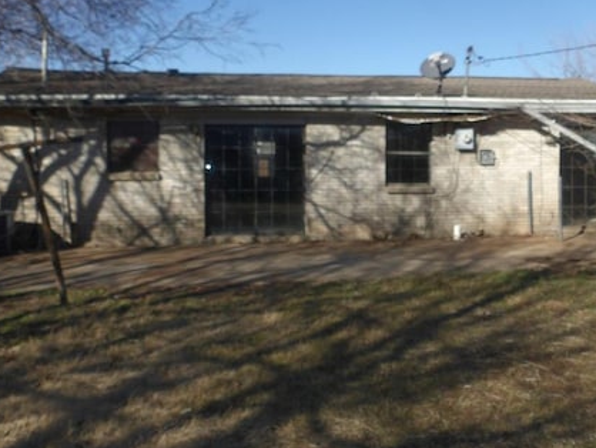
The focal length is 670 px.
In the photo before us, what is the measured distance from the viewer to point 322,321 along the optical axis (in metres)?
6.57

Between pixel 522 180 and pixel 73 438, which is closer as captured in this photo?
pixel 73 438

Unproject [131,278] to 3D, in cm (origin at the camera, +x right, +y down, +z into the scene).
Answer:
(-222, 73, 896)

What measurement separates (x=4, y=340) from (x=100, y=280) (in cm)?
281

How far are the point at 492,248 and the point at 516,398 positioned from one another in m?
7.18

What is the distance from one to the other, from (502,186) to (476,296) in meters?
6.08

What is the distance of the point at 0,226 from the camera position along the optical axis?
36.2ft

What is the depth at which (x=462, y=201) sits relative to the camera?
13.1 meters

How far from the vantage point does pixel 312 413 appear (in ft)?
14.2

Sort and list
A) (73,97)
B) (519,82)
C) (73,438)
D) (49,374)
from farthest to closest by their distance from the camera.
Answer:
(519,82) > (73,97) > (49,374) > (73,438)

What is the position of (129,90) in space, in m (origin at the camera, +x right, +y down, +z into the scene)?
(-2.99, -2.36, 11.66)

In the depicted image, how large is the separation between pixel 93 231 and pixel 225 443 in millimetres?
9062

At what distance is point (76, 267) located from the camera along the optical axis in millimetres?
9915

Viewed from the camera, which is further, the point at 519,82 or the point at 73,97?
the point at 519,82

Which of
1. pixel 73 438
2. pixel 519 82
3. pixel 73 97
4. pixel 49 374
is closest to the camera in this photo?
pixel 73 438

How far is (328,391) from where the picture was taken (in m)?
4.71

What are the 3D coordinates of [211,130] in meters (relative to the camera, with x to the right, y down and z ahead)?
(-1.63, -1.77, 12.53)

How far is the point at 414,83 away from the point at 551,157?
12.7 ft

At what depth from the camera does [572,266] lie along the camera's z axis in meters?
9.58

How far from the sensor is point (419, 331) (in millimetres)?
6200

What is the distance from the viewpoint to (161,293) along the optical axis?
317 inches

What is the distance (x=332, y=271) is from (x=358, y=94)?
448cm

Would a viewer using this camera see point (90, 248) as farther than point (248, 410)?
Yes
